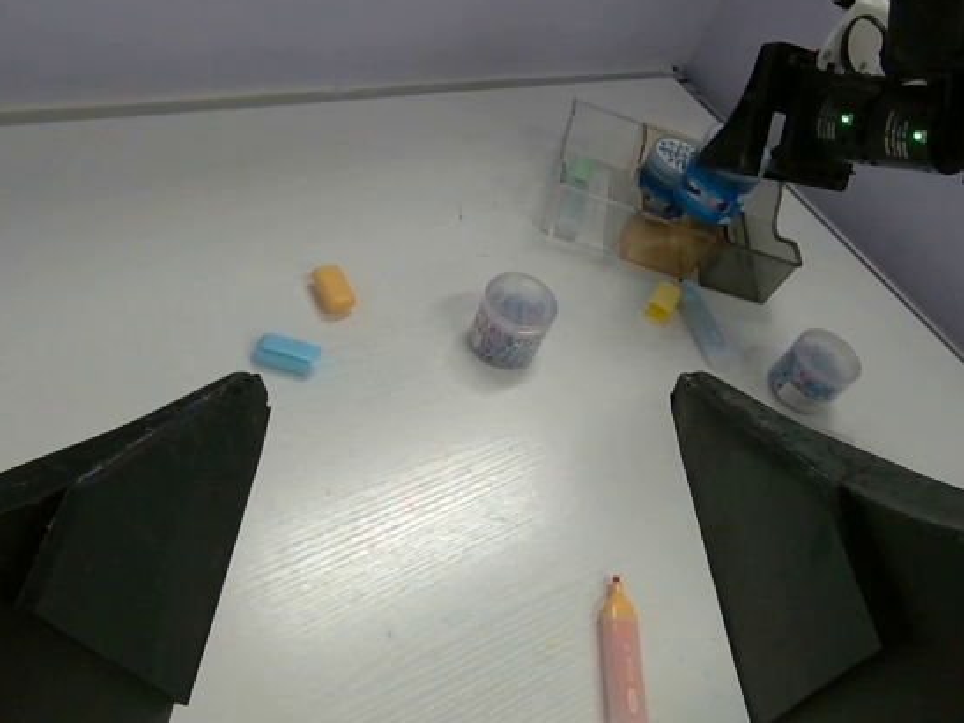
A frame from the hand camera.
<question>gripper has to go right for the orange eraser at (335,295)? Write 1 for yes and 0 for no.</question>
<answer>0</answer>
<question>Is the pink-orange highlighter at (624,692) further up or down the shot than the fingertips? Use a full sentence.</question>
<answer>In the shot, the pink-orange highlighter at (624,692) appears further down.</answer>
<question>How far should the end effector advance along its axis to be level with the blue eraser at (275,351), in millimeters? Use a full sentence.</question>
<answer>Only counting the approach direction, the blue eraser at (275,351) is forward of the fingertip plane by 201 millimeters.</answer>
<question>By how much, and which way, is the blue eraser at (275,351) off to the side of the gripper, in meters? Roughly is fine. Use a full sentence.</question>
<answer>The arm's lateral step to align the jaws with the blue eraser at (275,351) is 0.15 meters to the left.</answer>
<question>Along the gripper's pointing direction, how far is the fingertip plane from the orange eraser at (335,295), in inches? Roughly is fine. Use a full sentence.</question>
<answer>The forward offset of the orange eraser at (335,295) from the gripper's fingertips along the gripper's axis is 10 inches.</answer>
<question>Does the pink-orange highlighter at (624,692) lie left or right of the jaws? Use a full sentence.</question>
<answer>To center on the pink-orange highlighter at (624,692), the arm must translate right.</answer>
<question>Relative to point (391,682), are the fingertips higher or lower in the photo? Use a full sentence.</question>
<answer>The fingertips are higher in the photo.</answer>
